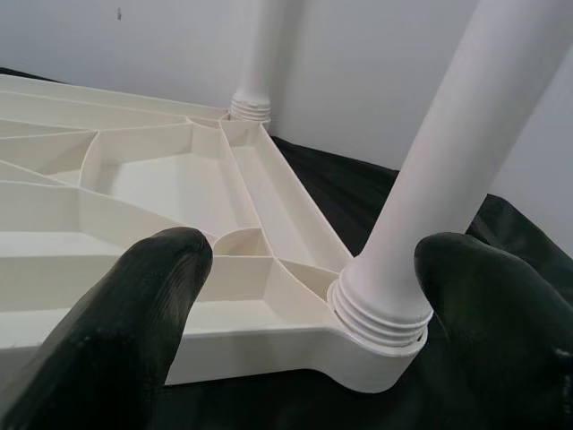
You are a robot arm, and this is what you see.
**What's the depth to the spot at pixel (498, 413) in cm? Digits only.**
6.7

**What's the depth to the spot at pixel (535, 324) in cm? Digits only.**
6.2

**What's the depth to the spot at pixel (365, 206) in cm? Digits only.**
38.7

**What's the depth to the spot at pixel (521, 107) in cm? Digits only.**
16.2

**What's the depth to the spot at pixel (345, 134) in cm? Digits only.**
49.2

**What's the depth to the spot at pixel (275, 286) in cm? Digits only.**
21.8

